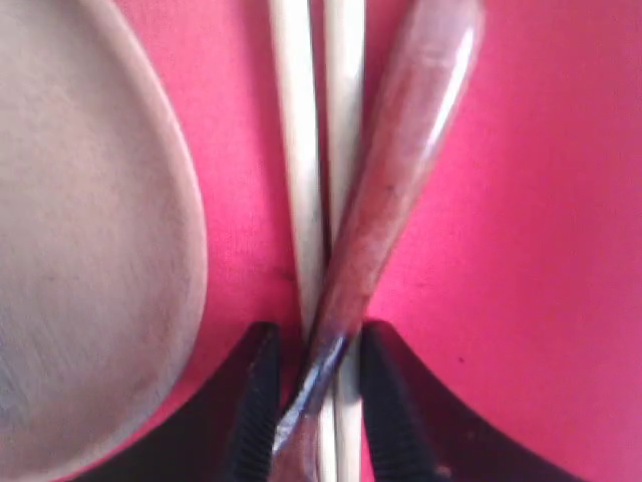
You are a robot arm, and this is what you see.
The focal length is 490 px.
[INFO] sensor-to-point at column 139, row 379 distance: 11.3 centimeters
[INFO] range to the point at column 37, row 25: 8.3 centimeters
[INFO] 3D distance between the point at column 158, row 244 and the point at column 19, row 17: 4.6 centimeters
[INFO] distance from the point at column 561, row 82 to the point at column 182, row 108: 7.1 centimeters
[INFO] the point at column 19, row 17 depth estimate: 8.3 centimeters
[INFO] est. distance the point at column 139, row 379 to the point at column 640, row 170: 11.5 centimeters
[INFO] lens-to-point at column 182, row 108 distance: 9.3 centimeters
